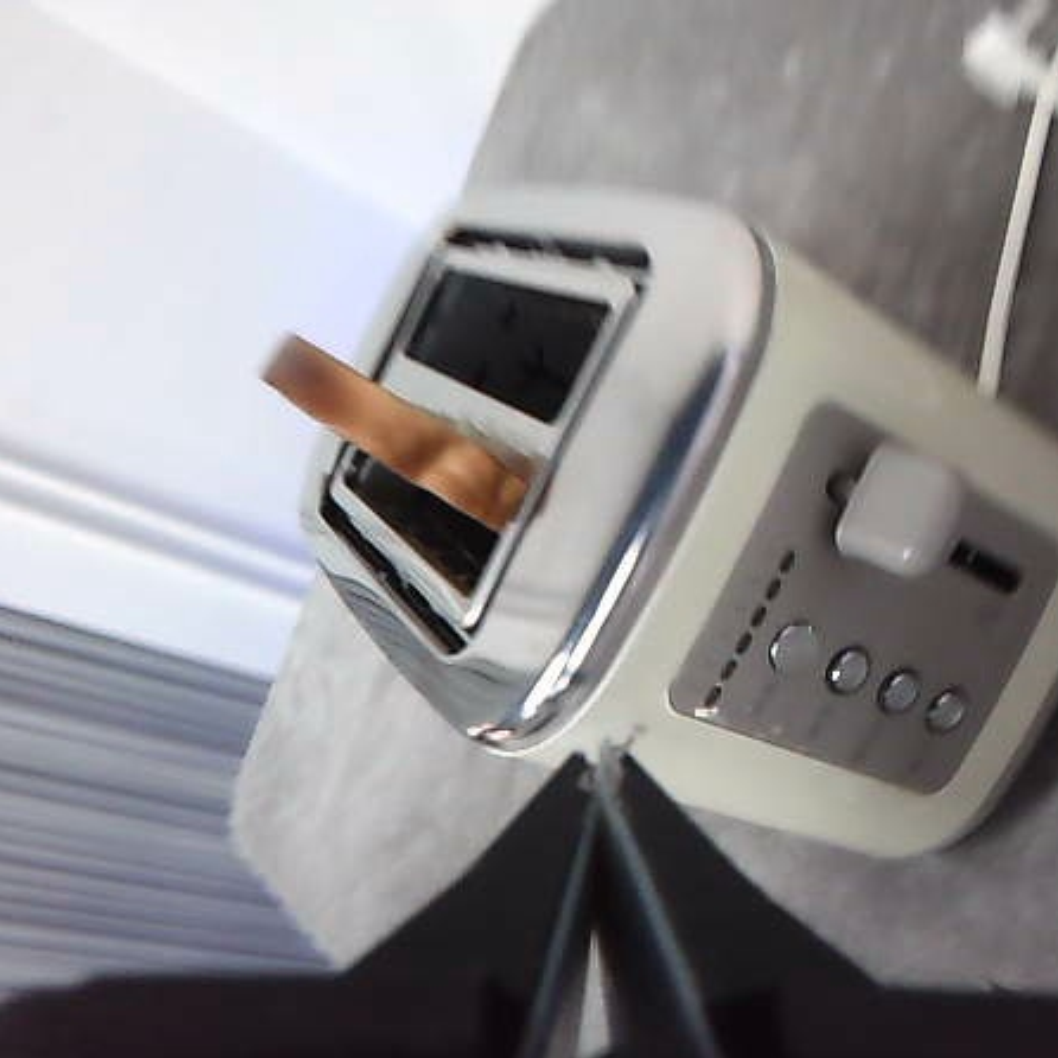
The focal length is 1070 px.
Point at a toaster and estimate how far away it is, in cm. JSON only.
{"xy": [798, 570], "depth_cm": 25.7}
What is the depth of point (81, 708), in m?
1.275
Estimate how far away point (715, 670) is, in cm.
25.7
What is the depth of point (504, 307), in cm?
34.0
